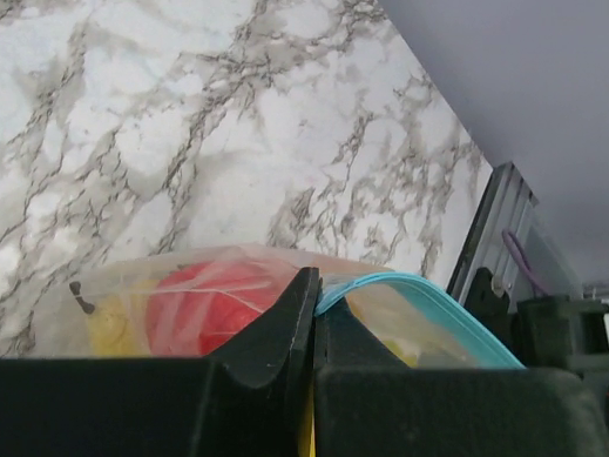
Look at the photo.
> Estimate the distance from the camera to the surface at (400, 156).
54.1 centimeters
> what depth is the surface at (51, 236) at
30.0 centimeters
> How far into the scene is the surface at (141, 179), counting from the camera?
34.4 centimeters
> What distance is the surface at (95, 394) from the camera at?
3.3 centimeters
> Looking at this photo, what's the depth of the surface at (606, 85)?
55.8 centimeters
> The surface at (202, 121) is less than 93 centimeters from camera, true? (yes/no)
yes
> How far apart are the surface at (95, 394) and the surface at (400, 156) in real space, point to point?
53.3 centimeters
